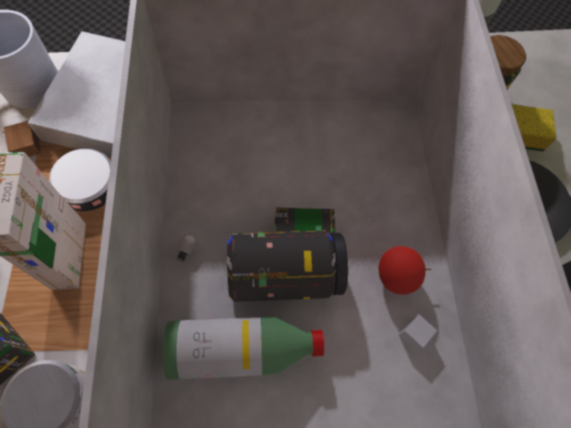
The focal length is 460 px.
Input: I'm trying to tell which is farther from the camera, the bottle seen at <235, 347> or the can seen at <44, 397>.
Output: The bottle.
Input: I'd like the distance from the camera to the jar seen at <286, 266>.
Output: 535 mm.
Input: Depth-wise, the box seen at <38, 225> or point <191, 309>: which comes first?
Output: The box seen at <38, 225>.
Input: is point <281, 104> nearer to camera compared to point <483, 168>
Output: Nope.
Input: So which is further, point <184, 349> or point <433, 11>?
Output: Point <433, 11>.
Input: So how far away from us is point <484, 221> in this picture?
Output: 528 mm.
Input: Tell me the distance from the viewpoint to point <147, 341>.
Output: 525 mm.
